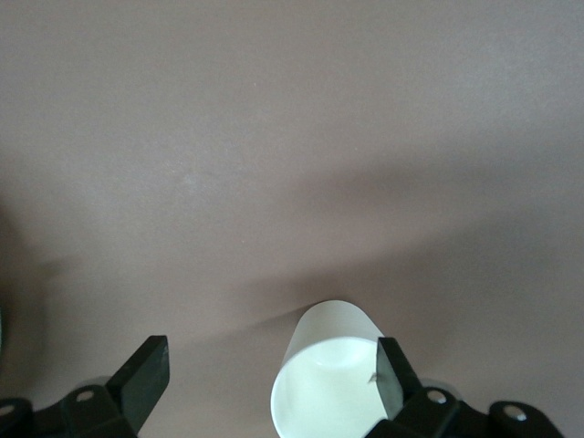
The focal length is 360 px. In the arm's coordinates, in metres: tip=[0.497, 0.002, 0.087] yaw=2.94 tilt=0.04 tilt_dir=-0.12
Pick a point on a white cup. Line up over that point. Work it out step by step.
White cup: pixel (317, 359)
Going straight down, the gripper lands at: (286, 295)
Error right in the picture ~ 0.021 m
Error up in the picture ~ -0.050 m
Picture right, in the arm's axes = (cos(yaw), sin(yaw)) = (cos(2.94), sin(2.94)) = (-0.980, 0.200)
Picture up, in the arm's axes = (-sin(yaw), cos(yaw)) = (-0.200, -0.980)
Move = error right * picture right + error up * picture up = 0.021 * (-0.980, 0.200) + (-0.050) * (-0.200, -0.980) = (-0.011, 0.053) m
Target = tip + move = (0.497, 0.002) + (-0.011, 0.053) = (0.486, 0.055) m
Distance to move = sqrt((-0.011)**2 + 0.053**2) = 0.054 m
Lined up already (within 0.02 m)? 0.054 >= 0.02, so no
